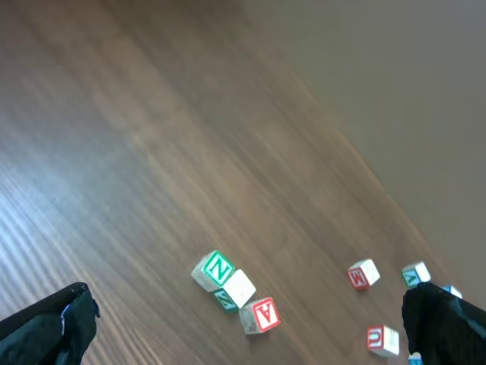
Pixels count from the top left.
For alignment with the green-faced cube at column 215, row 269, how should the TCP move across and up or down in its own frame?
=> Left 4.1 centimeters and down 15.9 centimeters.
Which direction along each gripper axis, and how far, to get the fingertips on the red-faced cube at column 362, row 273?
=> Right 15.5 centimeters, down 24.9 centimeters and forward 29.5 centimeters.
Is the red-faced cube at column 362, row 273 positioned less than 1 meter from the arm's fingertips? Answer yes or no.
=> Yes.
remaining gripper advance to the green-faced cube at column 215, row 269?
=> 19.8 centimeters.
